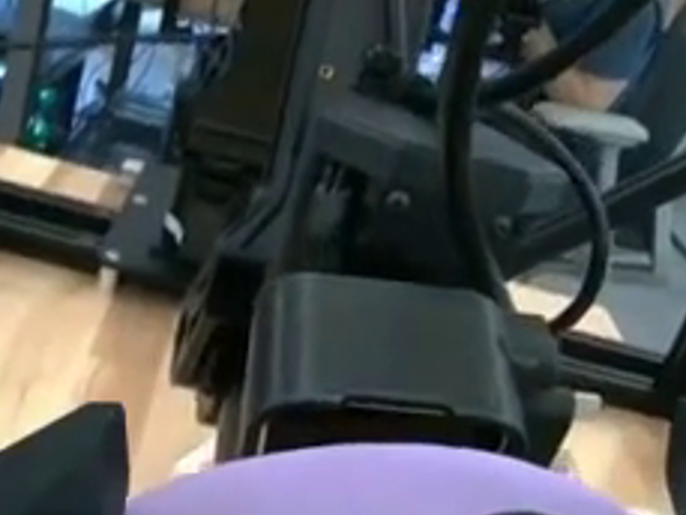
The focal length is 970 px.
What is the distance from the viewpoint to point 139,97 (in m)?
2.96

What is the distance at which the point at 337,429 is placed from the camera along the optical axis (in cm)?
16.6

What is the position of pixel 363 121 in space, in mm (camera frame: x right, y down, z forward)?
(5, -31, 223)

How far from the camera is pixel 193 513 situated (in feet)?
0.33

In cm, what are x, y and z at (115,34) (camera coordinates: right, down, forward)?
(-64.5, -63.0, 274.3)

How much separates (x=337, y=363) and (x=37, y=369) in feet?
1.32

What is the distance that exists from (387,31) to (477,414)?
19.0 centimetres

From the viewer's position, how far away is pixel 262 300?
184mm

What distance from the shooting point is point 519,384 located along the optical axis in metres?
0.18

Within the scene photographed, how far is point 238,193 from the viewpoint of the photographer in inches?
25.47

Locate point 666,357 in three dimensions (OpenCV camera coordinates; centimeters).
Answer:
(23.3, 7.3, 70.3)

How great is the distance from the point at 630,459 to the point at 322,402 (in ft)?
1.70

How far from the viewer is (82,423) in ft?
0.32

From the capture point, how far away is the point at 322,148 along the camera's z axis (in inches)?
8.76

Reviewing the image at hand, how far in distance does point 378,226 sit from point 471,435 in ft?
0.23

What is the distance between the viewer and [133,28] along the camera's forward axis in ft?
9.26

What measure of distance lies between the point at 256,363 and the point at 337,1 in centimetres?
18.1
